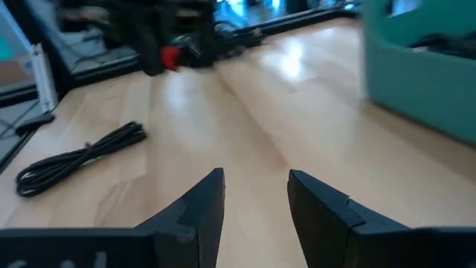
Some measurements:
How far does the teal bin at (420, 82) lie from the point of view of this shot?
23.3 cm
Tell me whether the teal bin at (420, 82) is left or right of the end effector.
Right
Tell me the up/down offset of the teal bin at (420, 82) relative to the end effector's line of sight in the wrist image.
Up 2.2 cm
